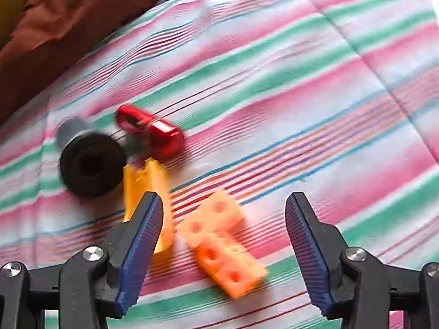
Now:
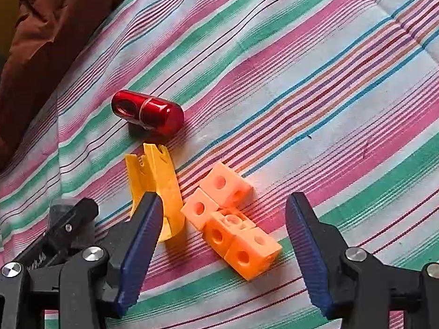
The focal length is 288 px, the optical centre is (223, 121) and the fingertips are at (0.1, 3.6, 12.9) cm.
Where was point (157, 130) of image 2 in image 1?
[156, 149]
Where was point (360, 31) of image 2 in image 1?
[359, 97]
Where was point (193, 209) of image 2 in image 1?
[189, 227]
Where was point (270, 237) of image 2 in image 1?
[259, 262]
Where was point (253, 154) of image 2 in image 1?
[249, 187]
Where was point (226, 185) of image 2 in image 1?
[224, 210]
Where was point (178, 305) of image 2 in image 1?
[153, 319]
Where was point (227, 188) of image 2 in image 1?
[225, 213]
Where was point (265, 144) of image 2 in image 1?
[262, 181]
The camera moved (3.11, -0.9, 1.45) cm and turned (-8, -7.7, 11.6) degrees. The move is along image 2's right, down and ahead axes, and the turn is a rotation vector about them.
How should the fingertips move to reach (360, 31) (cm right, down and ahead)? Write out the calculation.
Match in image 1: (359, 97)
Lens distortion: too large to triangulate
Depth by eye ≈ 16.7 cm
Right of the camera ≈ 9.0 cm
Down from the camera ≈ -5.9 cm
From the fingertips = (right, down, depth) − fingertips = (9.0, -5.9, 16.7) − (0.1, 3.6, 12.9) = (8.9, -9.5, 3.8) cm
Between the fingers? no
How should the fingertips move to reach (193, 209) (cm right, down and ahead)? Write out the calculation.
Match in image 1: (189, 227)
Lens distortion: small
Corrected for the turn = (189, 227) rotated by (8, 7.7, -11.6) degrees = (245, 184)
Parallax in x = 245 − 193 = 52 px
Pixels from centre = 245 − 223 = 22 px
Depth = (focal length × move right − pixels from centre × move ahead) ÷ parallax = (288 × 3.11 − 22 × 1.45) ÷ 52 = (895.68 − 31.9) ÷ 52 = 863.78 ÷ 52 = 16.6 cm
Right of the camera ≈ -1.8 cm
Down from the camera ≈ 5.3 cm
From the fingertips = (right, down, depth) − fingertips = (-1.8, 5.3, 16.6) − (0.1, 3.6, 12.9) = (-1.9, 1.7, 3.7) cm
Between the fingers? no
